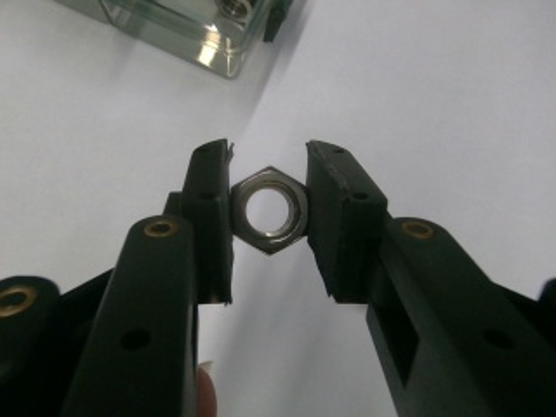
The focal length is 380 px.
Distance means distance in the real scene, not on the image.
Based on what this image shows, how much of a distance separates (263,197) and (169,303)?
4.60 inches

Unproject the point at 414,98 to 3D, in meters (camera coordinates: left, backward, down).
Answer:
(-0.066, -0.188, -0.054)

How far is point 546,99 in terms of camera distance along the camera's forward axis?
19.7 cm

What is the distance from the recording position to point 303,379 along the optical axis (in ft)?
0.55

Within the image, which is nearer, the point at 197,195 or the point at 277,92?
the point at 197,195

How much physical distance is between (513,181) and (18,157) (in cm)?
23.3

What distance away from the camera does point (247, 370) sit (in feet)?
0.54

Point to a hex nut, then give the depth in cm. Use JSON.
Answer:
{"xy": [270, 209], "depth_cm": 17.4}

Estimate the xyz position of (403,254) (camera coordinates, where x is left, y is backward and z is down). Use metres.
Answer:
(-0.024, -0.075, 0.009)

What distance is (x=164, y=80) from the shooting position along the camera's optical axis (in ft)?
0.57

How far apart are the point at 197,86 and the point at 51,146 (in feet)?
0.24

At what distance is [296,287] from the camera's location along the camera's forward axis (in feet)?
0.56

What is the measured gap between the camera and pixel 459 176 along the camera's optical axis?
0.615 ft

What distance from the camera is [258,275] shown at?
0.17 metres

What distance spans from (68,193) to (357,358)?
15.0 centimetres

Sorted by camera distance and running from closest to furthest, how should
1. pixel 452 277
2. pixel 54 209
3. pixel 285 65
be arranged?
pixel 452 277 < pixel 54 209 < pixel 285 65

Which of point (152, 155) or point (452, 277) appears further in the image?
point (152, 155)

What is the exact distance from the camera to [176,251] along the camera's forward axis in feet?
0.23
